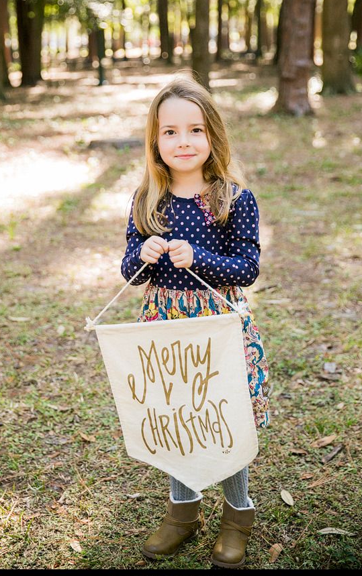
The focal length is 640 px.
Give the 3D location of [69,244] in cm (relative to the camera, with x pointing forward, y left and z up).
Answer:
(565, 99, 39)

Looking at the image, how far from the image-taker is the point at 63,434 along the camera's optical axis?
3.03 m

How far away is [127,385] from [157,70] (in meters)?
22.6

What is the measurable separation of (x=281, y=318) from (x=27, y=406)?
1.74 metres

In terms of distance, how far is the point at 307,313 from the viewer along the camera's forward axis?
4.23 metres

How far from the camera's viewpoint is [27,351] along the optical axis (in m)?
3.83

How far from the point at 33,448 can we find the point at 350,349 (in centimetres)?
190

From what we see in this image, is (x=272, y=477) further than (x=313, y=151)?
No

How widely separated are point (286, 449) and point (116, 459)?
77 centimetres

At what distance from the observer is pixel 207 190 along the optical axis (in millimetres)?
2100

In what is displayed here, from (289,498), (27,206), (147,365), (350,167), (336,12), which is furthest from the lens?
(336,12)

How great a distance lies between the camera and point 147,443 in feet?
6.79

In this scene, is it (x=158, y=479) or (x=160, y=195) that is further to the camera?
(x=158, y=479)

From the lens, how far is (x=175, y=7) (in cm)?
3701

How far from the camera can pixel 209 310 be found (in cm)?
209

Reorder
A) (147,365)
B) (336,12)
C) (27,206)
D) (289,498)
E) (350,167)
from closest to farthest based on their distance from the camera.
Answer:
(147,365), (289,498), (27,206), (350,167), (336,12)

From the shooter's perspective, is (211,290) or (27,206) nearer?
(211,290)

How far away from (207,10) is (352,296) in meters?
7.56

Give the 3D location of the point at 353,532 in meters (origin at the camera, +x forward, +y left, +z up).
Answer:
(2.35, -0.64, -0.90)

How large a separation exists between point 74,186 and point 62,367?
4198 millimetres

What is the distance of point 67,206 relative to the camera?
6.71 m

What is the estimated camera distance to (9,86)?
17.7 meters

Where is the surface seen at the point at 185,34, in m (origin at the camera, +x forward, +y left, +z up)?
(50.74, -0.37, 20.12)
